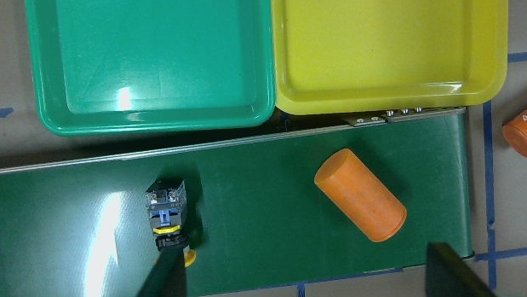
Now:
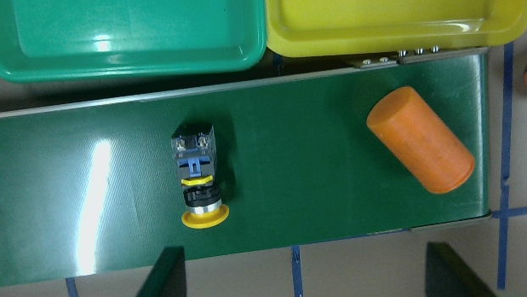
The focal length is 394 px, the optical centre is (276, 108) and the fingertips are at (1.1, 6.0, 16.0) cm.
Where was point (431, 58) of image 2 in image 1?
[414, 118]
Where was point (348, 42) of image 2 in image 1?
[345, 102]
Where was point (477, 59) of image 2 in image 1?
[455, 117]
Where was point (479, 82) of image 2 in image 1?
[458, 137]
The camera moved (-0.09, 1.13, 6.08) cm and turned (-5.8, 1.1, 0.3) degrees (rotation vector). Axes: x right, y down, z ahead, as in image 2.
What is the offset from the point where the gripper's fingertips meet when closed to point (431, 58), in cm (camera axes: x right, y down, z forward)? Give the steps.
Match in image 1: (414, 118)
Lens distortion: small
Without the rotation = (414, 118) rotated by (5.8, -1.1, -0.3) degrees = (406, 77)
Disparity in x = 406 - 431 = -25 px
Pixels from centre = 406 - 276 = 130 px
Depth = (focal length * move right - pixels from centre * move ahead) / disparity = (394 * (-0.09) - 130 * 6.08) / (-25) = (-35.46 - 790.4) / (-25) = -825.86 / (-25) = 33.0 cm
Right of the camera = (x - centre x) * depth / focal length = (431 - 276) * 33.0 / 394 = 13.0 cm
Down from the camera = (y - centre y) * depth / focal length = (58 - 108) * 33.0 / 394 = -4.2 cm
From the fingertips = (right, down, depth) - fingertips = (13.0, -4.2, 33.0) - (1.1, 6.0, 16.0) = (11.9, -10.2, 17.0) cm
Between the fingers? no
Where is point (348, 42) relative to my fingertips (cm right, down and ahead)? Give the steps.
Match in image 1: (345, 102)
Lens distortion: small
Without the rotation = (345, 102) rotated by (5.8, -1.1, -0.3) degrees = (338, 62)
Disparity in y = 62 - 42 = 20 px
Pixels from centre = 62 - 108 = -46 px
Depth = (focal length * move down - pixels from centre * move ahead) / disparity = (394 * 1.13 - (-46) * 6.08) / 20 = (445.22 - (-279.68)) / 20 = 724.9 / 20 = 36.2 cm
Right of the camera = (x - centre x) * depth / focal length = (348 - 276) * 36.2 / 394 = 6.6 cm
Down from the camera = (y - centre y) * depth / focal length = (42 - 108) * 36.2 / 394 = -6.1 cm
From the fingertips = (right, down, depth) - fingertips = (6.6, -6.1, 36.2) - (1.1, 6.0, 16.0) = (5.5, -12.1, 20.2) cm
Between the fingers? no
